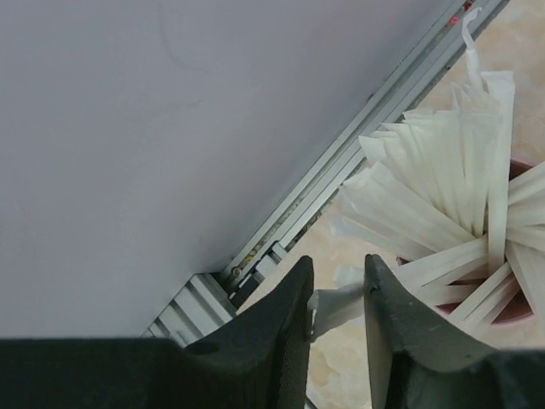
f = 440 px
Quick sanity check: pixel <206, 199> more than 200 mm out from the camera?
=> yes
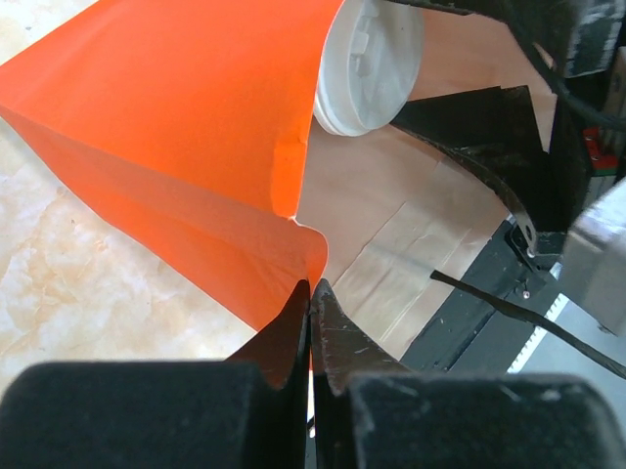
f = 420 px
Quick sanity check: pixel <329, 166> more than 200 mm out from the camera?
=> yes
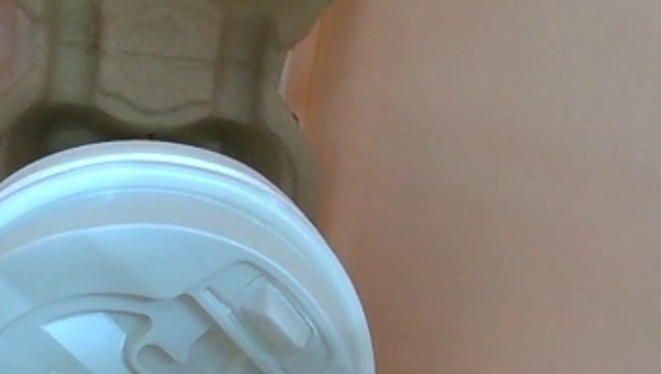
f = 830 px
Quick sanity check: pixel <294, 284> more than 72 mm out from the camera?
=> yes
